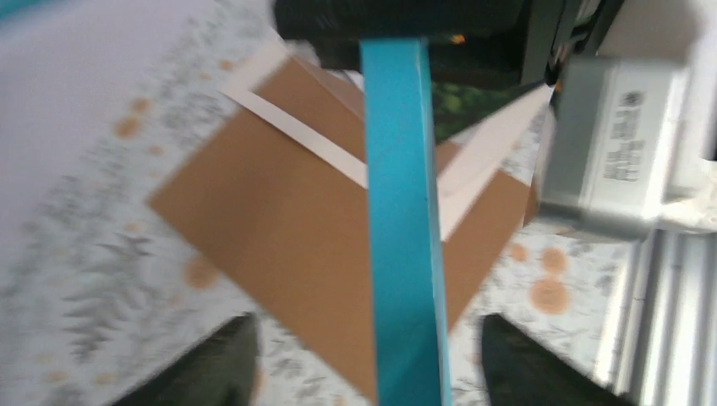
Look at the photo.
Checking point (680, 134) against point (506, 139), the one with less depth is point (680, 134).
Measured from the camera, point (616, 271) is 40 centimeters away.
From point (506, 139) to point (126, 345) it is 52 centimeters.
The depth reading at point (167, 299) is 43 centimeters.
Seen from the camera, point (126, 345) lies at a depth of 42 centimeters.
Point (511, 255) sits 42 centimeters from the camera.
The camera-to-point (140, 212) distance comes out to 48 centimeters.
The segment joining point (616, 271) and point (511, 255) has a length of 11 centimeters.
